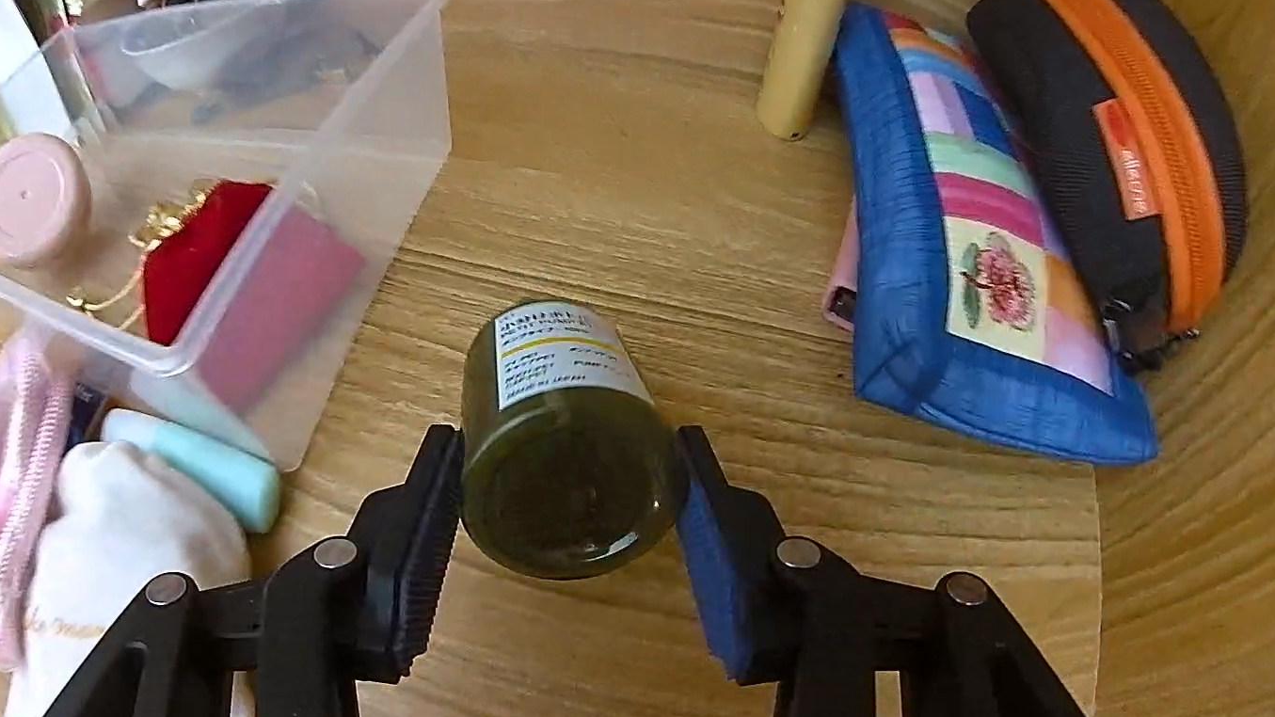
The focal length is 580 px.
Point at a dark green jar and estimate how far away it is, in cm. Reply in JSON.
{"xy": [572, 483], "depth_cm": 10.0}
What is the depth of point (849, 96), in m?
0.191
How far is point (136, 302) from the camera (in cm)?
19.9
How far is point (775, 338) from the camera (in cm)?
19.1
